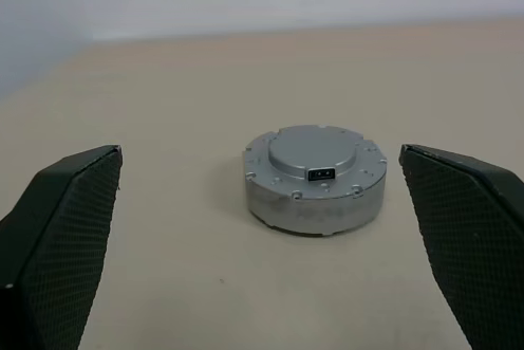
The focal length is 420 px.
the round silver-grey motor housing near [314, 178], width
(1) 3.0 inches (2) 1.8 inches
1
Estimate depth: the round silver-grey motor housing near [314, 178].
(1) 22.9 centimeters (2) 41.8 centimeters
1
